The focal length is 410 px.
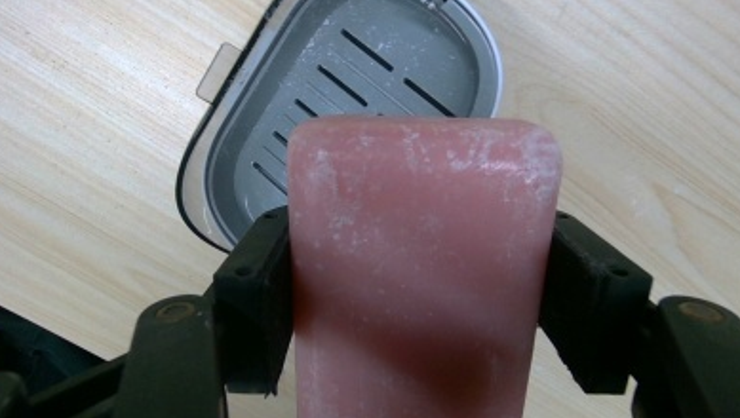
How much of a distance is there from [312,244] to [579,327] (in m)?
0.052

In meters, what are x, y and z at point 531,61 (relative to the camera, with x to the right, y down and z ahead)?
(0.073, -0.066, 0.185)

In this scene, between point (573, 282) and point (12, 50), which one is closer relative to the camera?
point (573, 282)

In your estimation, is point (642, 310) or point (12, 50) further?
point (12, 50)

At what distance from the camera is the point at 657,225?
204 mm

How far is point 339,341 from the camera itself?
8.3 cm

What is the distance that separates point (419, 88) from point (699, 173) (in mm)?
149

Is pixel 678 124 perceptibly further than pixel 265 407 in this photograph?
No

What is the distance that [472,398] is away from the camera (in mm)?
84

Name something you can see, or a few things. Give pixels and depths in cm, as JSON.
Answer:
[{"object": "grey slotted soap dish", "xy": [373, 86], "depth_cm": 16.0}]

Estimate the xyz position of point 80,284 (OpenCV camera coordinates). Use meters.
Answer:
(-0.163, 0.042, 0.233)

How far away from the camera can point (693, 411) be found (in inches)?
2.06

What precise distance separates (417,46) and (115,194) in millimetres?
171

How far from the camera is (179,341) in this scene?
0.205 ft

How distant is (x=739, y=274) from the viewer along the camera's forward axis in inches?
8.26

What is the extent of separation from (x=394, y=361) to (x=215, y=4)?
0.175 meters

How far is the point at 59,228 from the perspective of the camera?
0.733 ft

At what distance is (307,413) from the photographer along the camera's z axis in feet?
0.292
